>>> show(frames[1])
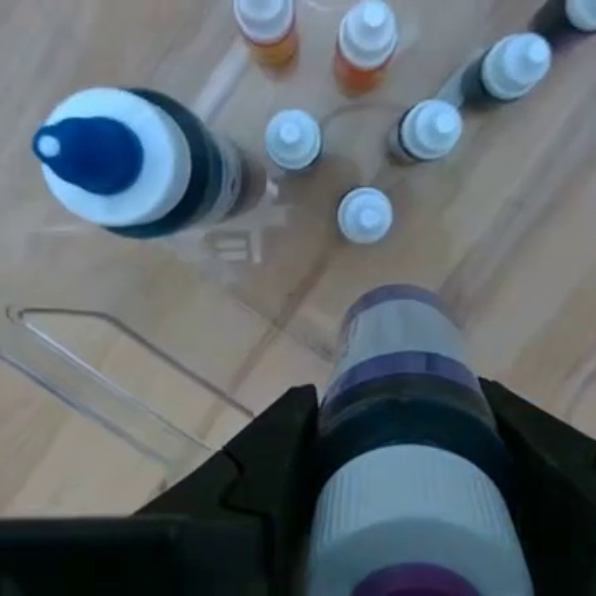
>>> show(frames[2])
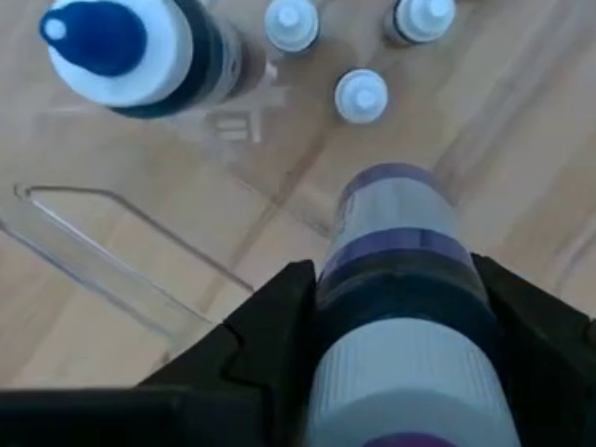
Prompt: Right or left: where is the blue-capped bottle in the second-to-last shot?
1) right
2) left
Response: 2

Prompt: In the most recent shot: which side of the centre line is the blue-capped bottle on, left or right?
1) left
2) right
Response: 1

